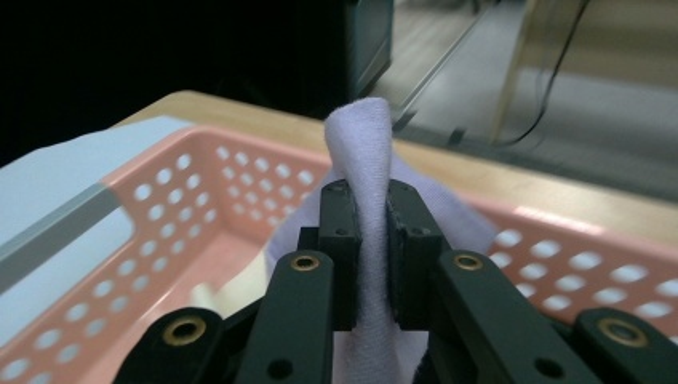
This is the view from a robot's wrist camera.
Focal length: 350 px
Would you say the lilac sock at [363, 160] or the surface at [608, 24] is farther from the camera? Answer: The surface at [608, 24].
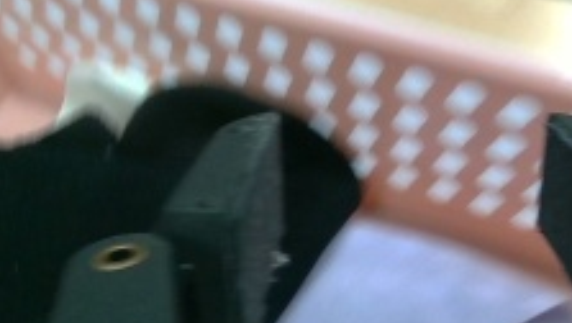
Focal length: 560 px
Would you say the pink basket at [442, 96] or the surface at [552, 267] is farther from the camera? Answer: The surface at [552, 267].
